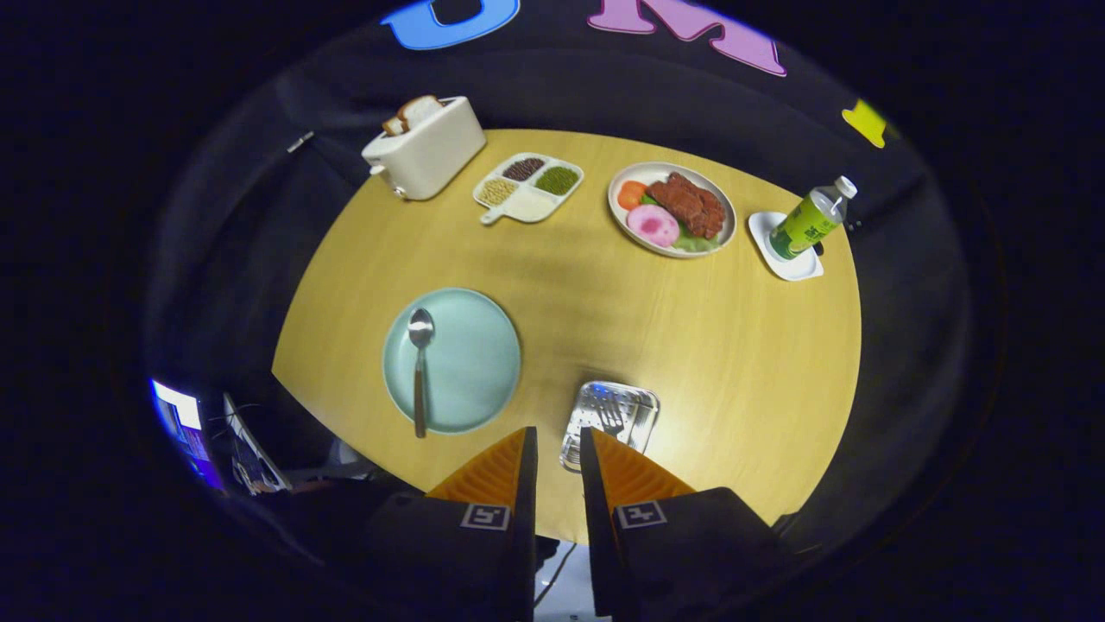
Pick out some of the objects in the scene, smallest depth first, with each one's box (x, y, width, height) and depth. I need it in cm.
brown meat: [647, 173, 77, 65]; 34.9 cm
light blue plate: [382, 288, 139, 147]; 35.1 cm
white toaster: [362, 97, 124, 103]; 35.4 cm
white divided dish: [608, 162, 128, 96]; 40.6 cm
white divided dish: [472, 152, 112, 73]; 41.0 cm

